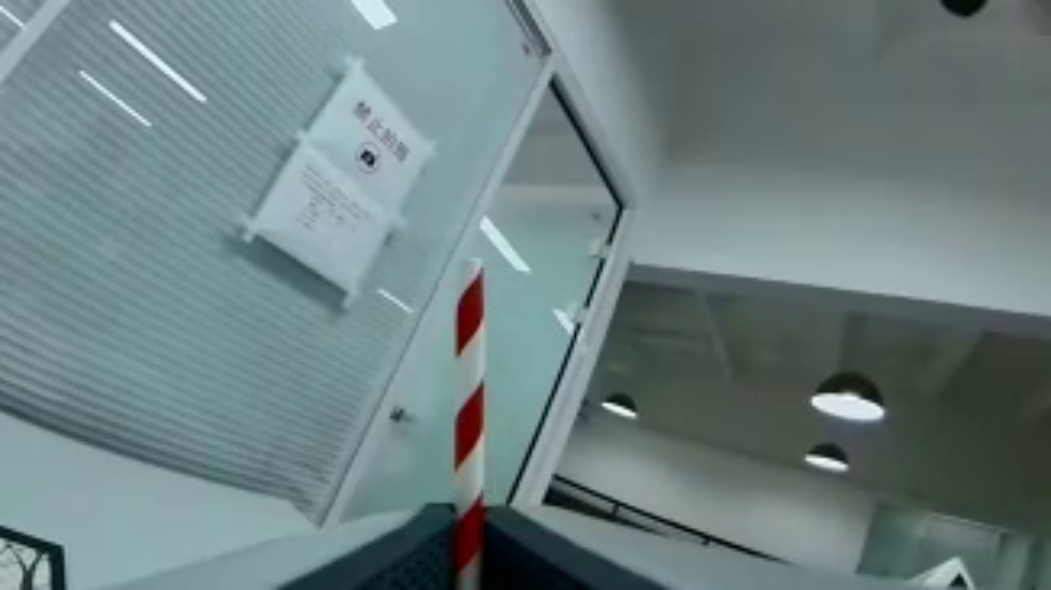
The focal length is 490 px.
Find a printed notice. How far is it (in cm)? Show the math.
Position in the image: (317, 214)
Endpoints: (300, 260), (351, 177)
Size in pixels = √((351 - 300)² + (260 - 177)²) = 97 px
True size ≈ 22.6 cm
Depth = focal length × true size / size in pixels = 490 × 22.6 / 97 = 114.2 cm
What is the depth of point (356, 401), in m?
1.240
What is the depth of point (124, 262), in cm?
79.0
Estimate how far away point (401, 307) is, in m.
1.311
